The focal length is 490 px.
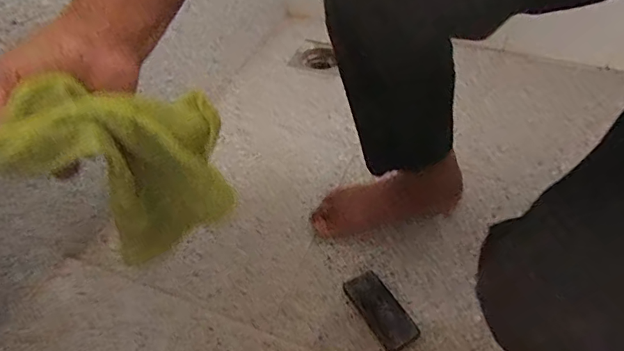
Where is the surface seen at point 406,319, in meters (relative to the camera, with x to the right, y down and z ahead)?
(0.119, 0.180, 0.618)

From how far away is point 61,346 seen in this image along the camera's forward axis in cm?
56.3

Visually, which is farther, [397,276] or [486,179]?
[486,179]

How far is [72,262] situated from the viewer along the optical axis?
64.2 cm

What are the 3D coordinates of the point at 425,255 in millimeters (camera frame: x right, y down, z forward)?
(160, 113, 699)

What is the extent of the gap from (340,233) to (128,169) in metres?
0.397

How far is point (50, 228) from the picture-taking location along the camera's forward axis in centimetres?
61.0

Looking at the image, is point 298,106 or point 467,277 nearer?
point 467,277

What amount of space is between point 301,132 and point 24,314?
1.703 ft

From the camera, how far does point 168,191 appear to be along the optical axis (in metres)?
0.404

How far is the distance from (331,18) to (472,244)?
397 millimetres

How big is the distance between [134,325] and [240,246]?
0.594 ft

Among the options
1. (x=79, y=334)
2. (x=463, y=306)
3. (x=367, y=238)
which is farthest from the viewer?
(x=367, y=238)

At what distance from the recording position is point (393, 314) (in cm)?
61.9

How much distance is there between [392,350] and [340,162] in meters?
0.344

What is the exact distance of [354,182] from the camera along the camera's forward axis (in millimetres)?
801

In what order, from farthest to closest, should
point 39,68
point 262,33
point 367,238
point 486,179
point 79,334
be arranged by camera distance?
point 262,33 > point 486,179 > point 367,238 > point 79,334 > point 39,68

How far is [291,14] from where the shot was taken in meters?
1.132

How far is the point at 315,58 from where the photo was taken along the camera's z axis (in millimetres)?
1072

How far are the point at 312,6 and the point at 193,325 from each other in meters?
0.816

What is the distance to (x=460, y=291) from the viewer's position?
0.656 metres

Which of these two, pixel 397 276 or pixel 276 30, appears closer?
pixel 397 276

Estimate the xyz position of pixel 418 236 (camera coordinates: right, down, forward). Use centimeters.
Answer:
(15.5, 8.8, 72.1)
